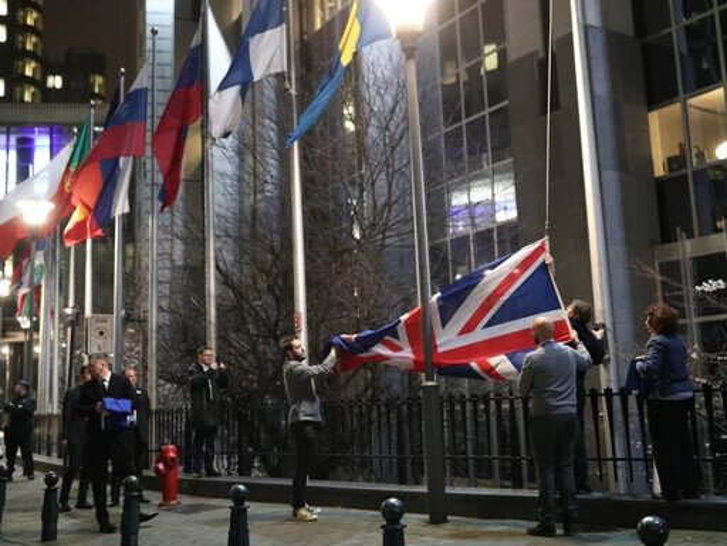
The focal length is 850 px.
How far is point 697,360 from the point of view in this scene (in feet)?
42.0

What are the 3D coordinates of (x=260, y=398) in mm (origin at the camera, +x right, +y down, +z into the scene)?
(-1937, 2364, 15958)

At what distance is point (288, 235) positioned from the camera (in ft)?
60.6

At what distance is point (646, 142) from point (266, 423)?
10.7 metres

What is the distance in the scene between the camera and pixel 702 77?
725 inches

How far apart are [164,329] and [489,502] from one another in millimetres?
14713

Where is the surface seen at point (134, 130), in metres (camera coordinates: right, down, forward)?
(-4.77, -2.97, 17.66)

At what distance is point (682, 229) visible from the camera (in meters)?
18.5

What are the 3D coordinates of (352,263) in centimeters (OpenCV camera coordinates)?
(-20, -18, 1625)

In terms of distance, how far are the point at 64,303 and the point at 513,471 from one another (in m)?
34.4

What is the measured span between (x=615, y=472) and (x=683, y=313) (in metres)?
9.83

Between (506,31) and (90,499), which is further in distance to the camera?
(506,31)

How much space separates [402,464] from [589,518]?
11.7ft

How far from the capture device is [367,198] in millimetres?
18584

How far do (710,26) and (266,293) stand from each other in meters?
11.2

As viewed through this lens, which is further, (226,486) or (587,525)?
(226,486)

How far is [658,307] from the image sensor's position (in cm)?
794

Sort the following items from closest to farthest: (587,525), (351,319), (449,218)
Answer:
1. (587,525)
2. (351,319)
3. (449,218)

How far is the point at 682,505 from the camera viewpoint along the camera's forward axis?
303 inches

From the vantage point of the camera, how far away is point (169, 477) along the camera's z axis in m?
12.3

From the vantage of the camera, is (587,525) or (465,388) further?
(465,388)

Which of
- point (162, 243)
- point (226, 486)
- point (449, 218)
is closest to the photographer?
point (226, 486)

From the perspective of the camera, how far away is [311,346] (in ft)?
53.0
